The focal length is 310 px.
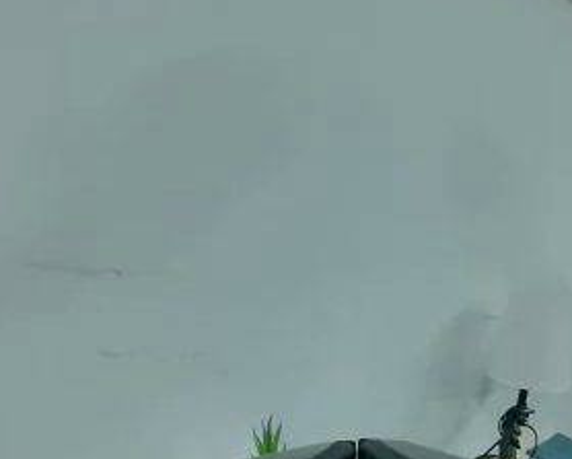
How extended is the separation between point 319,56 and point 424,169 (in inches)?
11.04

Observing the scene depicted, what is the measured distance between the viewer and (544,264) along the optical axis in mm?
555

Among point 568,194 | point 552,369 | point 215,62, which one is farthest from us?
point 568,194

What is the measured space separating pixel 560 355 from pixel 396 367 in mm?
288

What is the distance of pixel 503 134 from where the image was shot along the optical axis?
57.6 centimetres

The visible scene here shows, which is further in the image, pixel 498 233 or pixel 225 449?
pixel 498 233

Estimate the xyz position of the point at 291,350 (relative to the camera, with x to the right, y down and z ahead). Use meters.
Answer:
(0.003, 0.190, 0.469)

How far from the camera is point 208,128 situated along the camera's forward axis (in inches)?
19.63

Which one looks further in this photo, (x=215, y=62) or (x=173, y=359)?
(x=215, y=62)

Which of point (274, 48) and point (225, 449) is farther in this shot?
point (274, 48)

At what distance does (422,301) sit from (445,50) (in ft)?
1.767

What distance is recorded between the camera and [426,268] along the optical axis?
1.686 feet

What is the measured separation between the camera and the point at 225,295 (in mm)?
470

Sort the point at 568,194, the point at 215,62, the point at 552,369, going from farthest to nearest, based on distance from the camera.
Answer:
the point at 568,194 > the point at 215,62 > the point at 552,369

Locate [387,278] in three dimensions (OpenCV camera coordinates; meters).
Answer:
(0.172, 0.082, 0.503)

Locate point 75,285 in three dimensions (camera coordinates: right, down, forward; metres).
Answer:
(-0.324, 0.073, 0.446)

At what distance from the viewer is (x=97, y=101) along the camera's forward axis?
484mm

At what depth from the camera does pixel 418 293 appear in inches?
19.91

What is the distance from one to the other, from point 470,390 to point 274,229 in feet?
1.628

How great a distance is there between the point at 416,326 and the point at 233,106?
0.487 m

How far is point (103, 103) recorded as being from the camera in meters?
0.485

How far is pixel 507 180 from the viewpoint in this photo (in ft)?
1.848

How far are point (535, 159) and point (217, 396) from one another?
82.9cm
